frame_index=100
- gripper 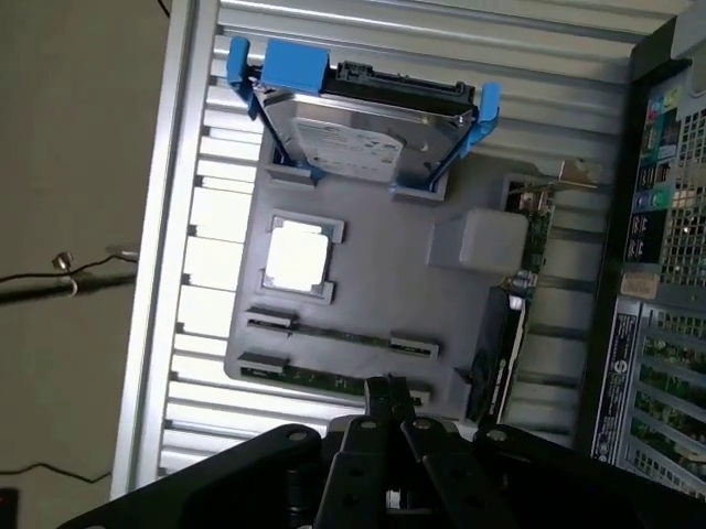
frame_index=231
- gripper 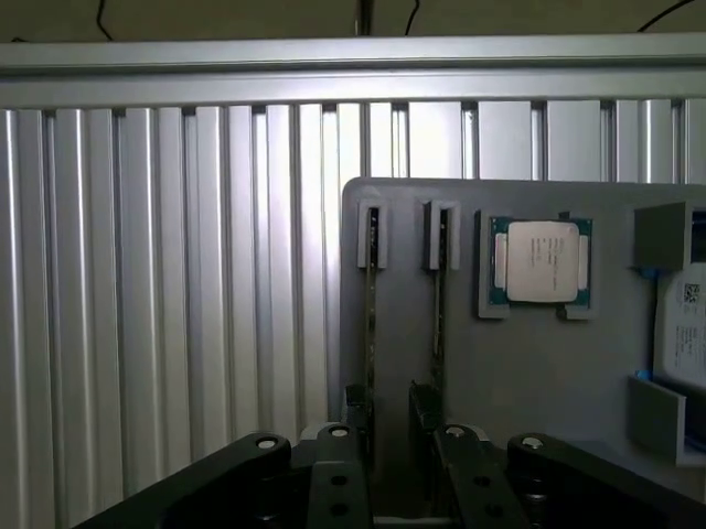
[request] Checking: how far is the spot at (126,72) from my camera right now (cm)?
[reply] That's 24.5 cm.
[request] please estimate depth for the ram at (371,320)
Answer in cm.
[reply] I'd say 23.6 cm.
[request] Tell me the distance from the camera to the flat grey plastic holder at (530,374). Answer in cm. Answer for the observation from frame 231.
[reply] It's 24.0 cm away.
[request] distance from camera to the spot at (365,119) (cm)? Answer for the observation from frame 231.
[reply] Its depth is about 24.5 cm.
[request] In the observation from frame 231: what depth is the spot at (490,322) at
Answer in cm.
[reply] The depth is 23.9 cm.
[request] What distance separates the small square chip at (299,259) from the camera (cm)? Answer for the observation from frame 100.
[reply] The depth is 32.4 cm.
